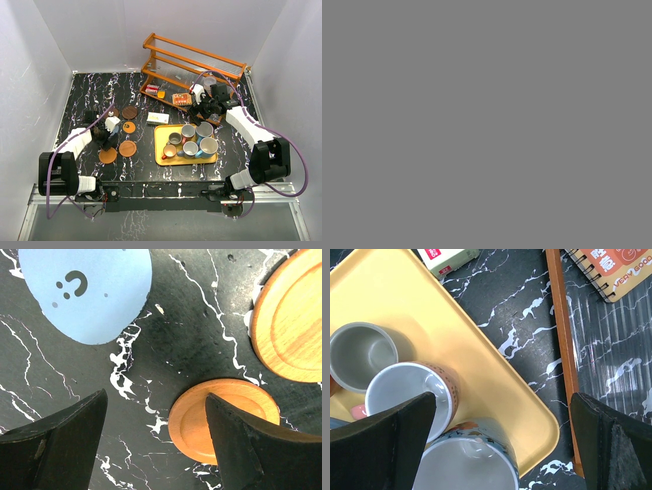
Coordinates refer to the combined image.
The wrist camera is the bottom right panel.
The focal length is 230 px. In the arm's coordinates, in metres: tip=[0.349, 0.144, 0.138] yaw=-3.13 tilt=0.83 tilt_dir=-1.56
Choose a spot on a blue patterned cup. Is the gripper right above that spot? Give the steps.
Blue patterned cup: at (465, 474)
Where the gripper would land: (504, 379)
Offset right in the picture ≈ -0.039 m
Offset up in the picture ≈ -0.092 m
Picture right, in the arm's axes = (cos(yaw), sin(yaw)) = (cos(-3.13), sin(-3.13)) = (-1.000, -0.012)
Picture up, in the arm's axes = (-sin(yaw), cos(yaw)) = (0.012, -1.000)
Move = offset right × picture right + offset up × picture up = -0.039 × (-1.000, -0.012) + (-0.092) × (0.012, -1.000) = (0.038, 0.092) m
Goal = tip + move = (0.349, 0.144) + (0.038, 0.092) = (0.387, 0.236) m
Distance to move = √(0.038² + 0.092²) = 0.100 m
Lined up (within 0.02 m)? 0.100 ≥ 0.02, so no
